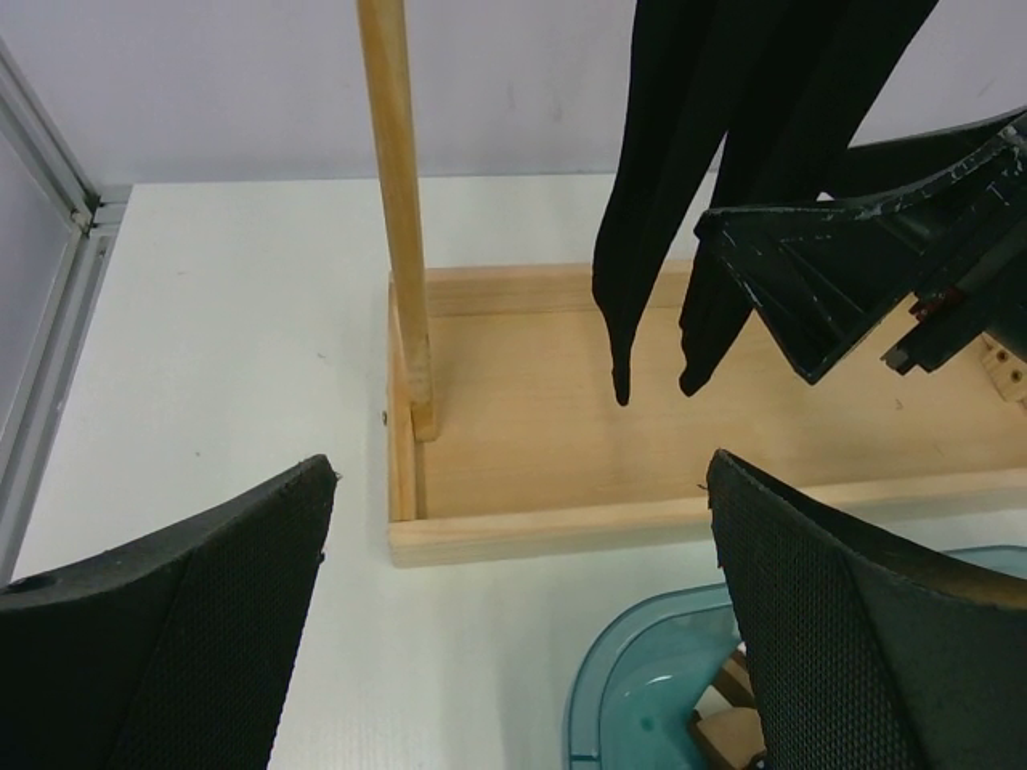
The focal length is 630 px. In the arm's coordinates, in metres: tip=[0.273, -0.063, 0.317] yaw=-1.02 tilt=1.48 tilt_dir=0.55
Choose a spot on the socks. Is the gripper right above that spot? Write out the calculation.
Socks: at (650, 193)
Where the gripper would land: (484, 688)
Offset right in the picture ≈ 0.057 m
Offset up in the picture ≈ 0.142 m
Picture right, in the arm's axes = (cos(yaw), sin(yaw)) = (cos(-1.02), sin(-1.02)) = (0.523, -0.852)
Picture up, in the arm's axes = (-sin(yaw), cos(yaw)) = (0.852, 0.523)
Move = offset right × picture right + offset up × picture up = 0.057 × (0.523, -0.852) + 0.142 × (0.852, 0.523) = (0.151, 0.026) m
Target = tip + move = (0.273, -0.063) + (0.151, 0.026) = (0.424, -0.037) m
Length of the move = √(0.151² + 0.026²) = 0.153 m
Lined up (within 0.02 m)? 0.153 ≥ 0.02, so no
